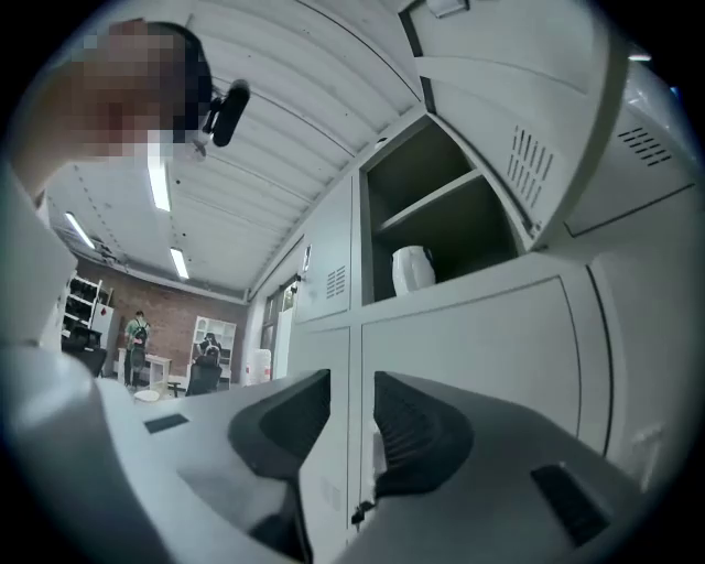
Looking from the camera, how much further away is the surface at (x=237, y=296) than the surface at (x=373, y=239)? In centimetres, please. Round it. Number only.
Answer: 365
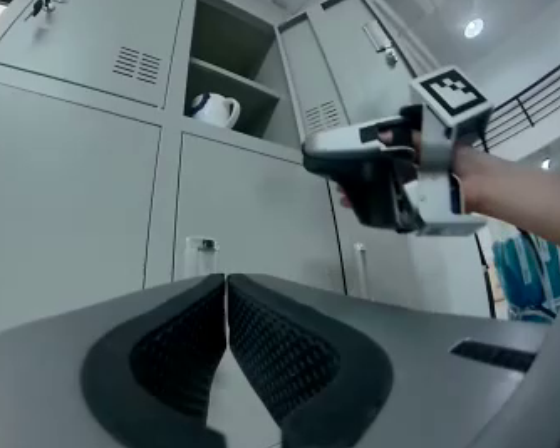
Looking from the camera, how much further away is the surface at (x=404, y=32) than the surface at (x=361, y=5)? In centimetres, please. Round it. Number only.
Answer: 301
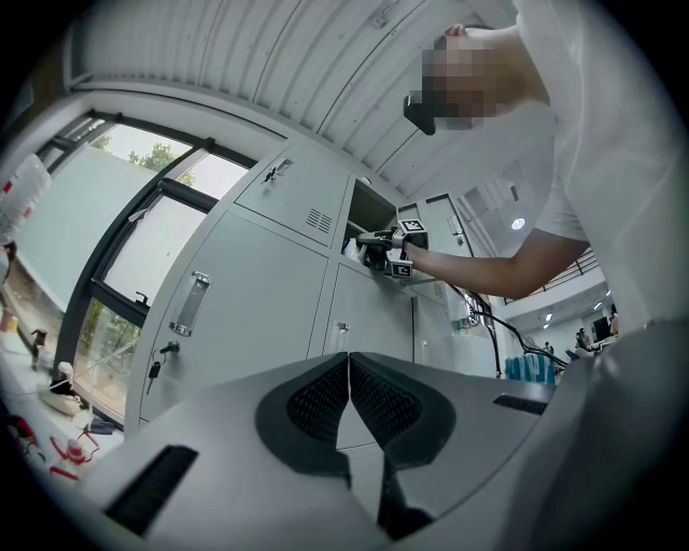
Looking from the camera, how much further away is the surface at (x=227, y=149) than the surface at (x=281, y=362)? In centimetres, please. Round it. Number only.
Answer: 88
